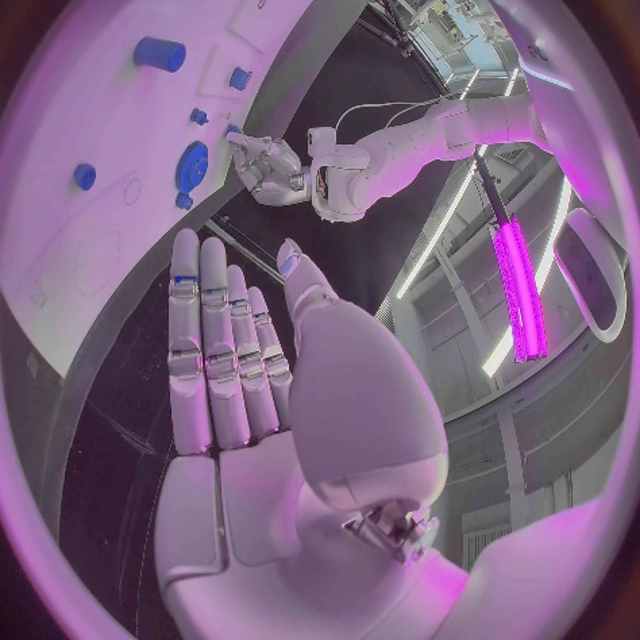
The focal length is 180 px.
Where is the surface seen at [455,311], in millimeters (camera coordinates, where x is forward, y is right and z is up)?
(2320, 2056, 109)

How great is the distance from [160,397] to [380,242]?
1421 millimetres

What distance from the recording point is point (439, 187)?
1.12 m

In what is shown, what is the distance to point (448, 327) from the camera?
2342 mm

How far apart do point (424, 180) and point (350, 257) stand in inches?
29.85

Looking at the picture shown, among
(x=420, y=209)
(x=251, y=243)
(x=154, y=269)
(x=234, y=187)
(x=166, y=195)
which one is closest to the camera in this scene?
(x=166, y=195)

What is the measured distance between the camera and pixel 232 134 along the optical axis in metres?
0.21

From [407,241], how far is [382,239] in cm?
24.0

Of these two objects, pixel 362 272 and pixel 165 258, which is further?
pixel 362 272

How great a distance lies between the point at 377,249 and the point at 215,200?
1.10m

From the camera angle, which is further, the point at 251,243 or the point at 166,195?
the point at 251,243

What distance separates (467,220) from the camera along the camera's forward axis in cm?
226.5

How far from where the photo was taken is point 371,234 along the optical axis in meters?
1.14

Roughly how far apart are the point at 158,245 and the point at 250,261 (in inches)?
25.83

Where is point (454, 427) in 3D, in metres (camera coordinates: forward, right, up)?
(1.277, 1.219, -0.771)

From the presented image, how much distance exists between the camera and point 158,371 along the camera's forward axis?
0.55 meters

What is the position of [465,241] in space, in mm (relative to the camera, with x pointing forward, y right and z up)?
(2314, 2362, 1025)

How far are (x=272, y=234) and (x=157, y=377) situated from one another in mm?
791

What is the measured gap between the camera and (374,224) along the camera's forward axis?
111.8cm

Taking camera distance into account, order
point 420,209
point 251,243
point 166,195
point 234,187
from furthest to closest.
point 420,209
point 251,243
point 234,187
point 166,195

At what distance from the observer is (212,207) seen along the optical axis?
0.35m

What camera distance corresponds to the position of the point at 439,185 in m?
1.11

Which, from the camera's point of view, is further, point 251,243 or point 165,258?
point 251,243
